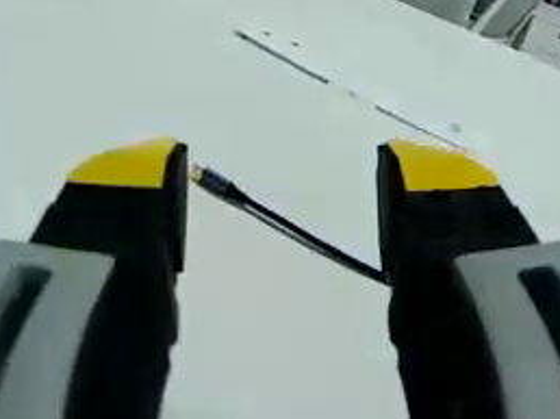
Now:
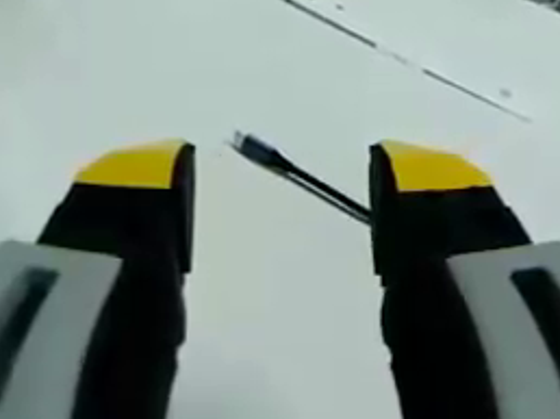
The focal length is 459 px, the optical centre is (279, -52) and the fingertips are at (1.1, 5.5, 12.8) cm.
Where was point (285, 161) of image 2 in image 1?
[241, 193]
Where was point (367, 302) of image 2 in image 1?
[326, 327]
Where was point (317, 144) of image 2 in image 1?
[274, 177]
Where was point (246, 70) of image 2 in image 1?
[202, 103]
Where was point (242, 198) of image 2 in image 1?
[203, 225]
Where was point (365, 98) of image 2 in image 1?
[318, 133]
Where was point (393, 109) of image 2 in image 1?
[347, 143]
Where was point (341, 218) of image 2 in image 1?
[299, 249]
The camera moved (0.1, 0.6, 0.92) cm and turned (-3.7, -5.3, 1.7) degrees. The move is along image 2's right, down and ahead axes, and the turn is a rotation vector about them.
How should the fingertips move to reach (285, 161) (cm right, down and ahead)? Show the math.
In image 1: (241, 193)
Lens distortion: too large to triangulate
Depth by eye ≈ 23.8 cm
Right of the camera ≈ 0.3 cm
Down from the camera ≈ 12.0 cm
From the fingertips = (right, down, depth) - fingertips = (0.3, 12.0, 23.8) - (1.1, 5.5, 12.8) = (-0.8, 6.5, 11.0) cm
Between the fingers? no
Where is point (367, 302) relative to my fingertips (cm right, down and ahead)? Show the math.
In image 1: (326, 327)
Lens distortion: too large to triangulate
Depth by eye ≈ 15.3 cm
Right of the camera ≈ 3.9 cm
Down from the camera ≈ 15.5 cm
From the fingertips = (right, down, depth) - fingertips = (3.9, 15.5, 15.3) - (1.1, 5.5, 12.8) = (2.8, 10.0, 2.5) cm
Between the fingers? no
